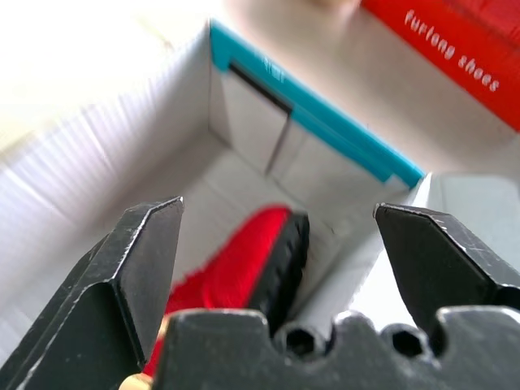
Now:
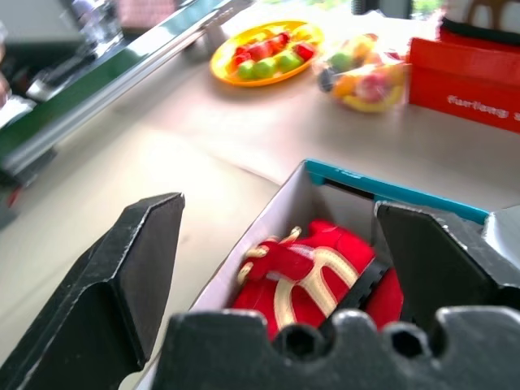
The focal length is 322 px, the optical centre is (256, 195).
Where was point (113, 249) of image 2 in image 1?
on the gripper
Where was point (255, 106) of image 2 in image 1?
hidden
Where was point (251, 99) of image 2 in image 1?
hidden
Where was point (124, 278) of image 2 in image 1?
on the gripper
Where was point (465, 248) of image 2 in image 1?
on the gripper
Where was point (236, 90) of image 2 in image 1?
hidden
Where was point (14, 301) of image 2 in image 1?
out of view
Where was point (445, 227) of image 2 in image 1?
on the gripper
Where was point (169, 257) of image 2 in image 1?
on the gripper
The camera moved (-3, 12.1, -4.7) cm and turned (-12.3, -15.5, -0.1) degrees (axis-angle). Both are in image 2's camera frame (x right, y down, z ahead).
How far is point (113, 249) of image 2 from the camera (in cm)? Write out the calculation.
In image 1: it moves with the camera, so can't triangulate
Depth: about 6.4 cm
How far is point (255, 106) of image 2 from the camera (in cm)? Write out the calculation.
In image 1: hidden, so can't triangulate
Depth: about 46.3 cm
